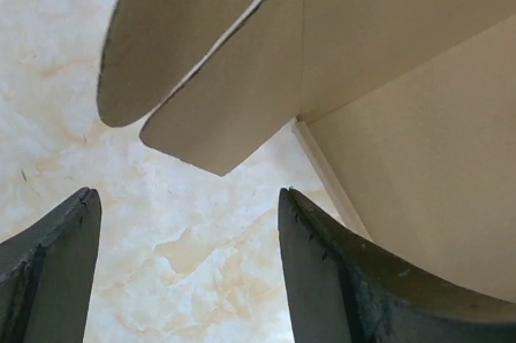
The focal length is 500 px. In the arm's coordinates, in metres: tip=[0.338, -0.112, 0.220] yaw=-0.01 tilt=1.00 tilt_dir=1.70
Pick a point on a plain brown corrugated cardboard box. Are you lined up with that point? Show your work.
Plain brown corrugated cardboard box: at (435, 85)
Where the gripper would land if it went straight down: (248, 200)
Gap right in the picture ≈ 0.125 m
Gap up in the picture ≈ 0.075 m
Picture right, in the arm's axes = (cos(yaw), sin(yaw)) = (cos(-0.01), sin(-0.01)) = (1.000, -0.010)
Picture up, in the arm's axes = (-sin(yaw), cos(yaw)) = (0.010, 1.000)
Move = gap right × picture right + gap up × picture up = 0.125 × (1.000, -0.010) + 0.075 × (0.010, 1.000) = (0.126, 0.074) m
New position = tip + move = (0.338, -0.112) + (0.126, 0.074) = (0.464, -0.038) m
Length of the move = √(0.126² + 0.074²) = 0.146 m
Lined up (within 0.02 m)? 0.146 ≥ 0.02, so no
